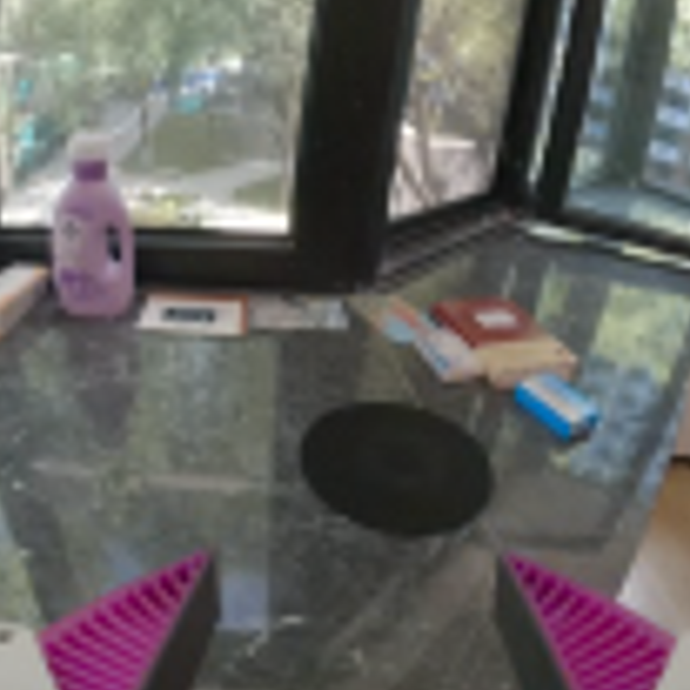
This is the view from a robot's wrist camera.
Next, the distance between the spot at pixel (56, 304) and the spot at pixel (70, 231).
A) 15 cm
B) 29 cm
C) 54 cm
A)
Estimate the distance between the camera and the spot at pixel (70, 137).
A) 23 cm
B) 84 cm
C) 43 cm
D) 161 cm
B)
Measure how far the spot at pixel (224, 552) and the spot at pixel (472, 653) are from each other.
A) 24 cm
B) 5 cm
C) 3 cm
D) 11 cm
A)
